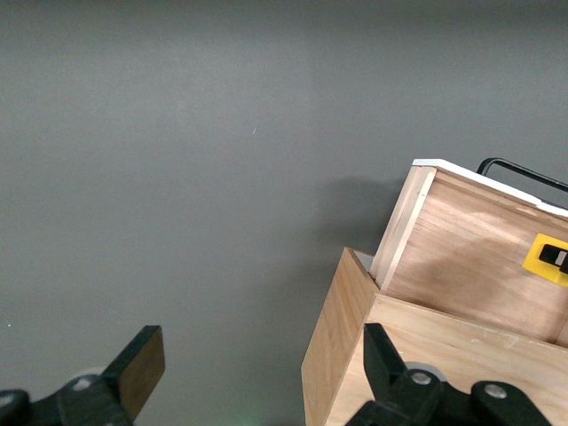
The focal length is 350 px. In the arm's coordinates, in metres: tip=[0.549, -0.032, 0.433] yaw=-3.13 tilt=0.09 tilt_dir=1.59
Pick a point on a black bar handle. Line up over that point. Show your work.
Black bar handle: at (500, 161)
Spot straight below the gripper: (280, 207)
Gap right in the image ≈ 0.290 m
Gap up in the image ≈ 0.077 m
Image right, in the arm's axes = (cos(yaw), sin(yaw)) = (cos(-3.13), sin(-3.13)) = (-1.000, -0.012)
Image up, in the arm's axes = (-sin(yaw), cos(yaw)) = (0.012, -1.000)
Move = gap right · image right + gap up · image up = 0.290 · (-1.000, -0.012) + 0.077 · (0.012, -1.000) = (-0.289, -0.080) m
Goal = tip + move = (0.549, -0.032) + (-0.289, -0.080) = (0.260, -0.112) m
Length of the move = √((-0.289)² + (-0.080)²) = 0.300 m
Lined up before the move (within 0.02 m)? 0.300 ≥ 0.02, so no
